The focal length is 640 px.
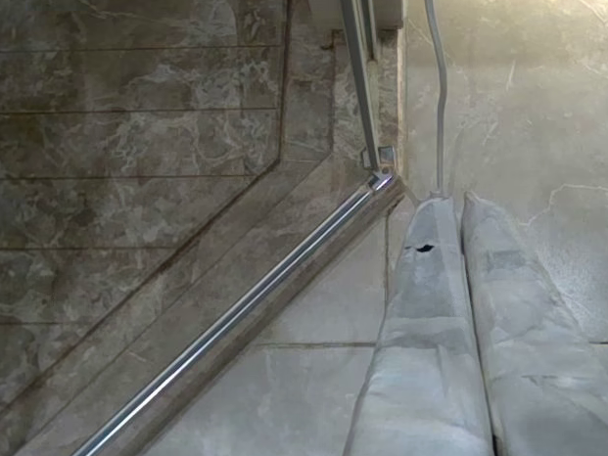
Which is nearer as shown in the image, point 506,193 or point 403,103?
point 506,193

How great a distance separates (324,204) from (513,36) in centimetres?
30.9

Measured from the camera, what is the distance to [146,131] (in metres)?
0.751

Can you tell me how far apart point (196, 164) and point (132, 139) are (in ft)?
0.261

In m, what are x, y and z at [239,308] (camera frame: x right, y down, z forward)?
(-0.063, 0.082, 0.653)

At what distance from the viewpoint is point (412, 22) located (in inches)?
29.82

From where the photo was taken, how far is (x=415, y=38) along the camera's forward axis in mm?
751

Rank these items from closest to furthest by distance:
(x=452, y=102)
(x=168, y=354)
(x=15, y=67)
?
1. (x=168, y=354)
2. (x=452, y=102)
3. (x=15, y=67)

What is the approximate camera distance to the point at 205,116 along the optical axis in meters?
0.749

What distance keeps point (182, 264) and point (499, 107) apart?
395 millimetres

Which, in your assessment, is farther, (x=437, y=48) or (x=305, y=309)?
(x=437, y=48)

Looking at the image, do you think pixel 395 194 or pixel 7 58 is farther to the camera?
pixel 7 58

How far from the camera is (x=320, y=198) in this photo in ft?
2.224

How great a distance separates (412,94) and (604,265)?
0.291 metres

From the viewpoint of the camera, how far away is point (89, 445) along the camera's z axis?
2.069 feet

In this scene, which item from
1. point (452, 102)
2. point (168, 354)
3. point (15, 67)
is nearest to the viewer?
point (168, 354)

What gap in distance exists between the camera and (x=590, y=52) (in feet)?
2.339

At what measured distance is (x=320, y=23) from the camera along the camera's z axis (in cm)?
74.1

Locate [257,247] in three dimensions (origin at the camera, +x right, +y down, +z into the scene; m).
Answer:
(-0.047, 0.021, 0.675)

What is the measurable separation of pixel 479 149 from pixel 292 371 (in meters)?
0.320

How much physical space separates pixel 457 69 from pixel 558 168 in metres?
0.166

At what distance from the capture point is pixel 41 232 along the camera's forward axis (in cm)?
72.7

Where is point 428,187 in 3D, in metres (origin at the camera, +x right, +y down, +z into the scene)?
(0.122, -0.039, 0.615)
